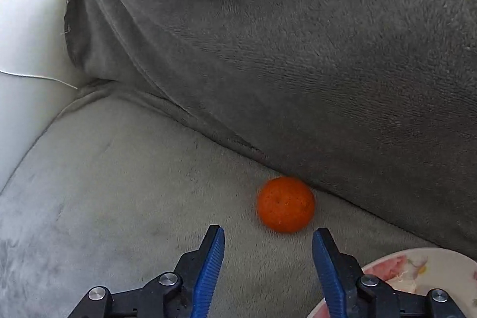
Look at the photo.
<question>Does the mandarin at [285, 204] stretch wider than 2 cm?</question>
<answer>Yes</answer>
<question>Quick one: depth of the mandarin at [285, 204], in cm?</question>
<answer>16.1 cm</answer>
